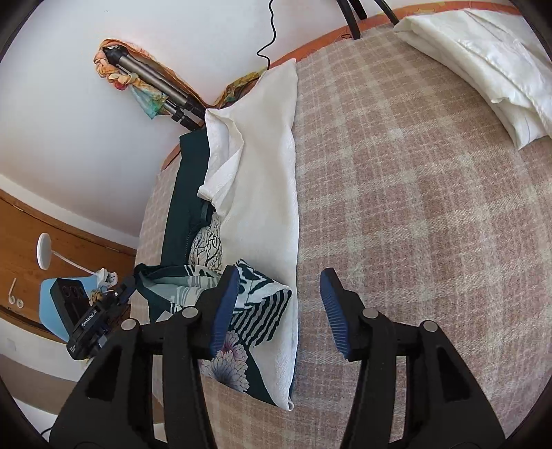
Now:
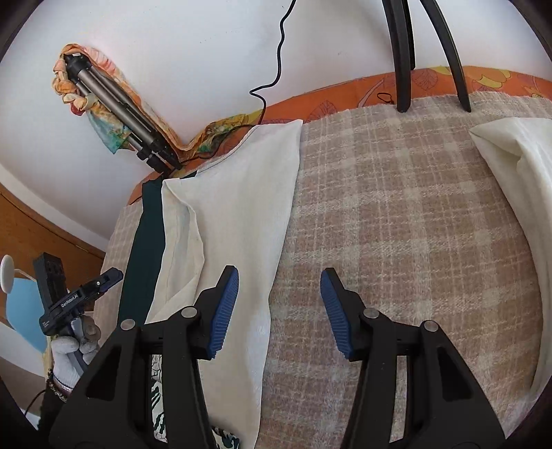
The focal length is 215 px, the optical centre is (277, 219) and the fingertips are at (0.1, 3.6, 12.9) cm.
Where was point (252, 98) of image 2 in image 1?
[258, 58]
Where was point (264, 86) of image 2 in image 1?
[265, 46]
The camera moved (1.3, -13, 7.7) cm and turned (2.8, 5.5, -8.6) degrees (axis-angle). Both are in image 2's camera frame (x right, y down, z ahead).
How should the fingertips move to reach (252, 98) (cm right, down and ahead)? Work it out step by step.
Same point in image 1: (258, 58)
Lens distortion: too large to triangulate
Depth by eye ≈ 27.2 cm
Right of the camera ≈ -3.7 cm
Down from the camera ≈ -17.3 cm
Offset = (right, down, depth) − fingertips = (-3.7, -17.3, 27.2) − (0.1, 3.6, 12.9) = (-3.8, -20.9, 14.3) cm
Between the fingers? no
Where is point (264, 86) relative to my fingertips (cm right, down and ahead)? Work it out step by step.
Same point in image 1: (265, 46)
Lens distortion: too large to triangulate
Depth by eye ≈ 24.1 cm
Right of the camera ≈ -1.8 cm
Down from the camera ≈ -17.3 cm
Offset = (right, down, depth) − fingertips = (-1.8, -17.3, 24.1) − (0.1, 3.6, 12.9) = (-1.9, -20.9, 11.2) cm
Between the fingers? no
